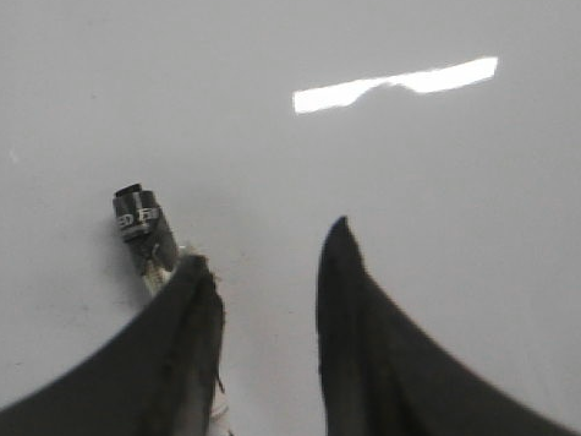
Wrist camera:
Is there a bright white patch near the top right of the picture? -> Yes, there is a bright white strip near the top right.
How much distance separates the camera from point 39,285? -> 29.7 cm
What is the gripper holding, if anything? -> The gripper isn't holding anything, as the gap between its fingers is empty.
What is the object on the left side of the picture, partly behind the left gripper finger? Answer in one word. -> Marker
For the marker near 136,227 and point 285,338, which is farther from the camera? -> point 285,338
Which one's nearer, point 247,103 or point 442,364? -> point 442,364
